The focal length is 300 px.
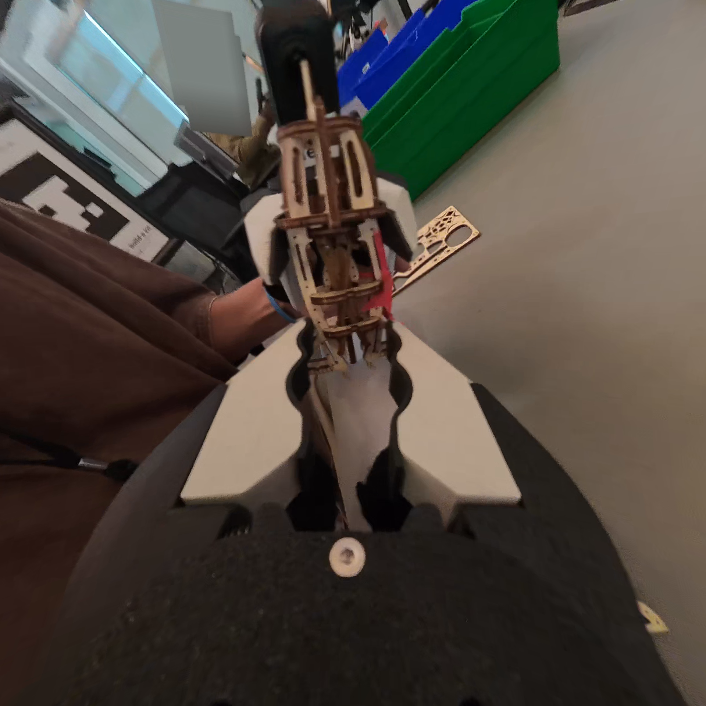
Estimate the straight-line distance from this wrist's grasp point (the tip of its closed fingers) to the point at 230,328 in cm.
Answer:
25.8

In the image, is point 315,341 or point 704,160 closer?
point 315,341

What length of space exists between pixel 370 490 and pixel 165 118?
564.9cm

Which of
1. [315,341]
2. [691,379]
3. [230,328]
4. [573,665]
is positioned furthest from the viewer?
[230,328]

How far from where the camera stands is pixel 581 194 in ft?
0.873

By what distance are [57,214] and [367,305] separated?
0.673 metres

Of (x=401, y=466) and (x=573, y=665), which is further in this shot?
(x=401, y=466)

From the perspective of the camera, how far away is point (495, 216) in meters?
0.326

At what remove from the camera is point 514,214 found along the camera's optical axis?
308mm

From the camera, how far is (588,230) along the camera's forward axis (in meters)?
0.242

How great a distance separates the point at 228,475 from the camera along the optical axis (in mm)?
67

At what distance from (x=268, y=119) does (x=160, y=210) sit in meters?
0.878

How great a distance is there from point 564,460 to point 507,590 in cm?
16.3

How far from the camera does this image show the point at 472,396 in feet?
0.289

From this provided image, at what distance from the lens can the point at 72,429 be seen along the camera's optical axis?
22.4cm

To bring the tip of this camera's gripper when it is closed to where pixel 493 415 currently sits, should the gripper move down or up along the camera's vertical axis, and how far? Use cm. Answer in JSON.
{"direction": "down", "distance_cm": 3.2}

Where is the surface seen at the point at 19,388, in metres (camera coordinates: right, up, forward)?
(-0.234, -0.025, 0.208)

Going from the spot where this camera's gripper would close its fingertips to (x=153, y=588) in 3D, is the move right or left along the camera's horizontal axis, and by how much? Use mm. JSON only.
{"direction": "left", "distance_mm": 30}

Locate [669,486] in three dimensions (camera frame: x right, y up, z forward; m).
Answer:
(0.151, -0.064, 0.141)

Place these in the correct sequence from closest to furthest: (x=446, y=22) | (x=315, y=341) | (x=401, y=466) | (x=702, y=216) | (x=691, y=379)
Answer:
1. (x=401, y=466)
2. (x=315, y=341)
3. (x=691, y=379)
4. (x=702, y=216)
5. (x=446, y=22)

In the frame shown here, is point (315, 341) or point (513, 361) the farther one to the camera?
point (513, 361)

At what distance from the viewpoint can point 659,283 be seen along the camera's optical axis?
189 mm

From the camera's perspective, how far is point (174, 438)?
7.5 cm

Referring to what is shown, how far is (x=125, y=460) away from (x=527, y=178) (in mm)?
472

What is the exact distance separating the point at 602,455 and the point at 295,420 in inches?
6.99

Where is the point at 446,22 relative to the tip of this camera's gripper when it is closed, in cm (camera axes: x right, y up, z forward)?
(18.1, 62.0, 41.7)

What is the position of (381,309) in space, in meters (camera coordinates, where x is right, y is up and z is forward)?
(0.013, 0.020, 0.135)
